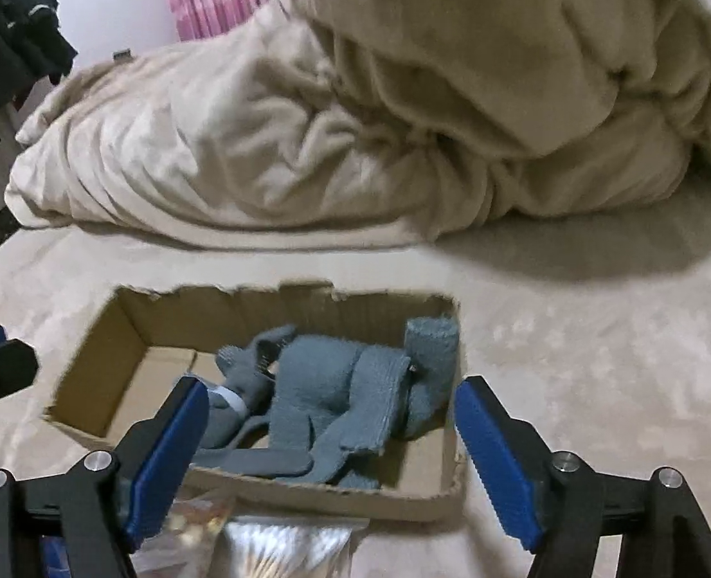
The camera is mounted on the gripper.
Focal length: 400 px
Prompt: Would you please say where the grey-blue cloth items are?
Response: In the cardboard box

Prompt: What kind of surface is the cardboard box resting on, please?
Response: A soft, pale beige fabric surface

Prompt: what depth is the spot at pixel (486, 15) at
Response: Around 20 cm.

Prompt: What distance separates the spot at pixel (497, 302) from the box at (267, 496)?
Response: Around 22 cm.

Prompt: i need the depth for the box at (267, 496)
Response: Around 18 cm.

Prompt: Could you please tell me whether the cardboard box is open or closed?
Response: The cardboard box is open at the top.

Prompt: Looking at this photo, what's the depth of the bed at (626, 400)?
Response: Around 22 cm.

